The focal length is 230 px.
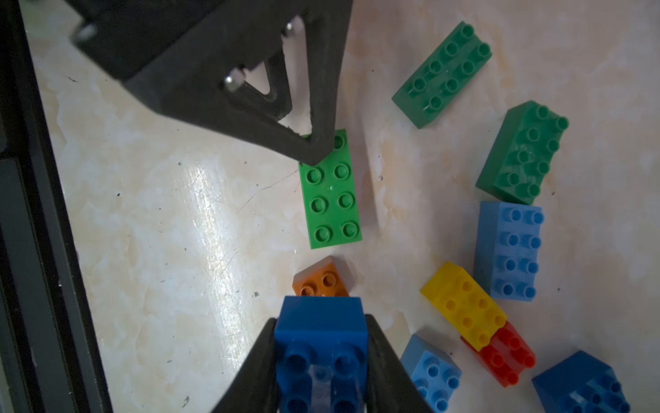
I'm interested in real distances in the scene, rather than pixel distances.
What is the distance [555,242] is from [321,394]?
221 mm

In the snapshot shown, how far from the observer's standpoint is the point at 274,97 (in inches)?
5.51

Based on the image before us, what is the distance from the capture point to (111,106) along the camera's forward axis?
0.168m

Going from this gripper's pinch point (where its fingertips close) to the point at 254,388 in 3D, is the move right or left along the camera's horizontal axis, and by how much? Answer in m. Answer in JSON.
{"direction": "left", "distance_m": 0.019}

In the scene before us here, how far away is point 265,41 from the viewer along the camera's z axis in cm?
6.3

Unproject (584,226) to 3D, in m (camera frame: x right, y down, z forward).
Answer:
(0.216, 0.020, 0.190)

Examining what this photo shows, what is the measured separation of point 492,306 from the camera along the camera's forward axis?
0.161 meters

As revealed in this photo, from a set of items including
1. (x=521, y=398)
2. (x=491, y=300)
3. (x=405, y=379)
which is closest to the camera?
(x=405, y=379)

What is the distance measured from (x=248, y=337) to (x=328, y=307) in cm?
11.4

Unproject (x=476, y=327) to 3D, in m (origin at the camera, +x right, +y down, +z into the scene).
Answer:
(0.107, 0.082, 0.161)

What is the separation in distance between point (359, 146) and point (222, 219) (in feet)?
0.377

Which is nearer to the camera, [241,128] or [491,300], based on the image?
[241,128]

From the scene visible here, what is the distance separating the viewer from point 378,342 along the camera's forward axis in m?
0.076

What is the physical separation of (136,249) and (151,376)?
87 mm

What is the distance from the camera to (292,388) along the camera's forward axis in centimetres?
7.9

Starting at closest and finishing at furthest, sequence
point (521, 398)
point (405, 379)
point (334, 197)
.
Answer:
point (405, 379)
point (334, 197)
point (521, 398)

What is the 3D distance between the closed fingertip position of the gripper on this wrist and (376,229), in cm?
9.7

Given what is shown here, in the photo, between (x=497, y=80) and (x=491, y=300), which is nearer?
(x=491, y=300)

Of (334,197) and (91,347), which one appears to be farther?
(91,347)

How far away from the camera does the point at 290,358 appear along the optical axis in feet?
0.259

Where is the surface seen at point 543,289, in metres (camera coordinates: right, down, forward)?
(0.180, 0.067, 0.187)

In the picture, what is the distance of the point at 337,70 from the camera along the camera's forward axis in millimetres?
88

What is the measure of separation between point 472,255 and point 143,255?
25.0 cm

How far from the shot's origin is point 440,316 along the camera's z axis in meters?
0.181

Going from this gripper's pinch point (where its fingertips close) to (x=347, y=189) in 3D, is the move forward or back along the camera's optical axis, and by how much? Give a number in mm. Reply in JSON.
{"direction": "forward", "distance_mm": 41}

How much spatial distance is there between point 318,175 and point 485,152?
14.3cm

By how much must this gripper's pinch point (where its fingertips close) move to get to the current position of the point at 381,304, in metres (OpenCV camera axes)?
(0.044, 0.024, 0.083)
